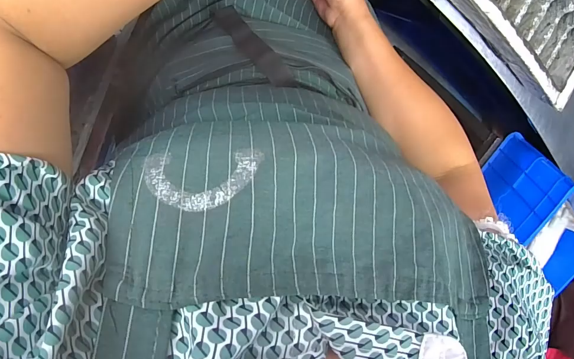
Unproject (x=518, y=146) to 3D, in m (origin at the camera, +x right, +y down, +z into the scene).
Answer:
(0.464, -0.055, 0.616)

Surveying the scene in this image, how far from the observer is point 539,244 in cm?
66.4

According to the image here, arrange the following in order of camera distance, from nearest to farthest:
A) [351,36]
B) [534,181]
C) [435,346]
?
1. [435,346]
2. [351,36]
3. [534,181]

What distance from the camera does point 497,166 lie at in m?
0.638

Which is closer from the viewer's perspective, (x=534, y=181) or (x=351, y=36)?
(x=351, y=36)

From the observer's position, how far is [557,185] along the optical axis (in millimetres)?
493

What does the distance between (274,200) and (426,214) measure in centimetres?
9.0

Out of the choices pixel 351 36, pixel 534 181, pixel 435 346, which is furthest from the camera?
pixel 534 181

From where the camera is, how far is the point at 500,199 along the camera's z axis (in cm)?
58.3

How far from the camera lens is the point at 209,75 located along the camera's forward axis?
0.342 m

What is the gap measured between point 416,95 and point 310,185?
0.217m

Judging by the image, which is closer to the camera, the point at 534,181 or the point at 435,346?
the point at 435,346

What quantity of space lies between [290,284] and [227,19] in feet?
1.055

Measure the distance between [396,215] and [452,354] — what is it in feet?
0.269

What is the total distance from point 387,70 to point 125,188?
288mm

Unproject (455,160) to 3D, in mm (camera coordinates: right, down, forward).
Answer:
(171, -16, 340)

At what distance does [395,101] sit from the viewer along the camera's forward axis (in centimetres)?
35.9

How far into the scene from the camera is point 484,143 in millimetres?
648

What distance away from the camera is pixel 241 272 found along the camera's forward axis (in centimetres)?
15.4

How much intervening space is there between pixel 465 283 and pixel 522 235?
430 mm

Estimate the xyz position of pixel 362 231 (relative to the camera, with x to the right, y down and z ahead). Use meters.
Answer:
(0.041, 0.028, 0.193)

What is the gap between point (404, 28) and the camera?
97.4 centimetres
